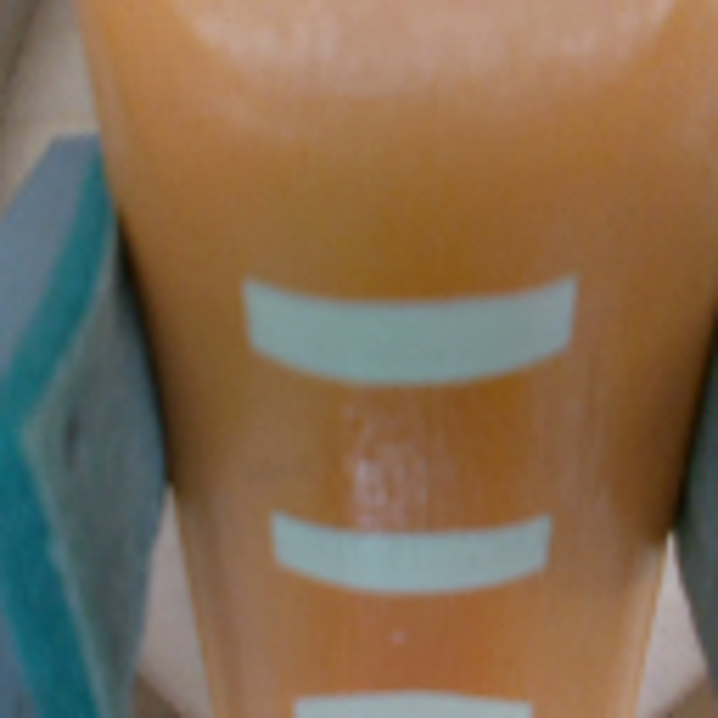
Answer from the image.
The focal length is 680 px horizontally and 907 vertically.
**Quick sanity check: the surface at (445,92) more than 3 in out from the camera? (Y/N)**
N

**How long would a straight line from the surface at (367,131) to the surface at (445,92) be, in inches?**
0.2

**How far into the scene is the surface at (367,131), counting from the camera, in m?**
0.047

